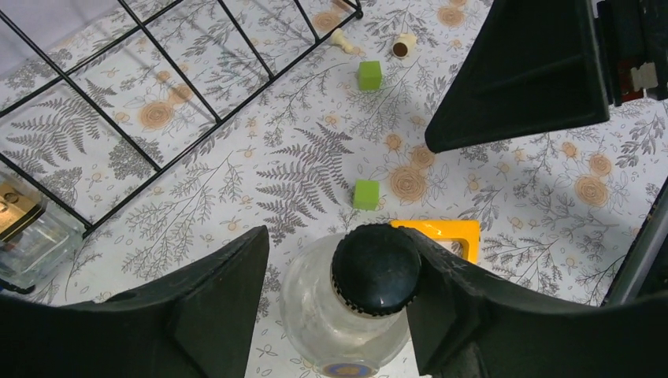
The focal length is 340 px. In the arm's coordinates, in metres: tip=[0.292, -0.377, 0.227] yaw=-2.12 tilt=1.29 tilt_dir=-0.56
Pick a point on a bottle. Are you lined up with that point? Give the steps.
Bottle: at (349, 289)
Going straight down, the gripper lands at: (322, 295)
Gap right in the picture: about 0.004 m
Gap up in the picture: about -0.028 m
Picture right, in the arm's axes = (cos(yaw), sin(yaw)) = (cos(-2.12), sin(-2.12)) = (-0.522, -0.853)
Picture up, in the arm's axes = (-sin(yaw), cos(yaw)) = (0.853, -0.522)
Move = gap right * picture right + gap up * picture up = 0.004 * (-0.522, -0.853) + (-0.028) * (0.853, -0.522) = (-0.026, 0.011) m
Target = tip + move = (0.292, -0.377) + (-0.026, 0.011) = (0.266, -0.366) m
Length of the move = sqrt((-0.026)^2 + 0.011^2) = 0.028 m
Lined up (within 0.02 m)? 0.028 >= 0.02, so no
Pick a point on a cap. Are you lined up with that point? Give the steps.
Cap: at (376, 255)
Going straight down, the gripper lands at: (322, 295)
Gap right in the picture: about 0.012 m
Gap up in the picture: about -0.018 m, ignoring height (the point only appears above the landing spot because of the viewpoint)
Picture right, in the arm's axes = (cos(yaw), sin(yaw)) = (cos(-2.12), sin(-2.12)) = (-0.522, -0.853)
Picture up, in the arm's axes = (-sin(yaw), cos(yaw)) = (0.853, -0.522)
Move = gap right * picture right + gap up * picture up = 0.012 * (-0.522, -0.853) + (-0.018) * (0.853, -0.522) = (-0.022, -0.001) m
Target = tip + move = (0.292, -0.377) + (-0.022, -0.001) = (0.270, -0.378) m
Length of the move = sqrt((-0.022)^2 + (-0.001)^2) = 0.022 m
Lined up (within 0.02 m)? 0.022 >= 0.02, so no
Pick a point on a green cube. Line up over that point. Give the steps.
Green cube: at (369, 75)
Going straight down, the gripper lands at: (322, 295)
Gap right in the picture: about 0.052 m
Gap up in the picture: about 0.257 m
Picture right, in the arm's axes = (cos(yaw), sin(yaw)) = (cos(-2.12), sin(-2.12)) = (-0.522, -0.853)
Picture up, in the arm's axes = (-sin(yaw), cos(yaw)) = (0.853, -0.522)
Move = gap right * picture right + gap up * picture up = 0.052 * (-0.522, -0.853) + 0.257 * (0.853, -0.522) = (0.192, -0.179) m
Target = tip + move = (0.292, -0.377) + (0.192, -0.179) = (0.484, -0.556) m
Length of the move = sqrt(0.192^2 + (-0.179)^2) = 0.262 m
Already lined up (within 0.02 m)? 0.262 >= 0.02, so no
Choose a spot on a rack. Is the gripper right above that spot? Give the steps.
Rack: at (91, 226)
Going straight down, the gripper lands at: (322, 295)
Gap right in the picture: about -0.235 m
Gap up in the picture: about 0.062 m
Picture right, in the arm's axes = (cos(yaw), sin(yaw)) = (cos(-2.12), sin(-2.12)) = (-0.522, -0.853)
Picture up, in the arm's axes = (-sin(yaw), cos(yaw)) = (0.853, -0.522)
Move = gap right * picture right + gap up * picture up = -0.235 * (-0.522, -0.853) + 0.062 * (0.853, -0.522) = (0.176, 0.168) m
Target = tip + move = (0.292, -0.377) + (0.176, 0.168) = (0.468, -0.209) m
Length of the move = sqrt(0.176^2 + 0.168^2) = 0.243 m
Lined up (within 0.02 m)? 0.243 >= 0.02, so no
